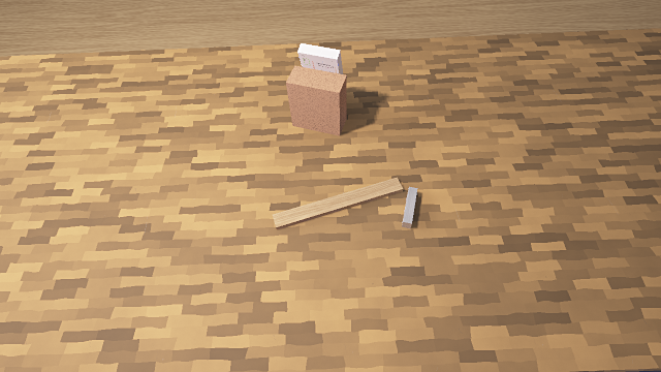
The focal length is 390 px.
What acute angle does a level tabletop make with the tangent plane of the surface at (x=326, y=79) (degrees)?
About 0 degrees
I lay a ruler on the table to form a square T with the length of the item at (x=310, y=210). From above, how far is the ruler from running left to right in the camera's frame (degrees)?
About 74 degrees
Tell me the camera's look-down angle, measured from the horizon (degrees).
About 56 degrees
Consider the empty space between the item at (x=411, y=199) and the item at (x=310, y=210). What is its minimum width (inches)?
About 0.3 in
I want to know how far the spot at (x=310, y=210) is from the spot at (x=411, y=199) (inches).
About 6.0 in
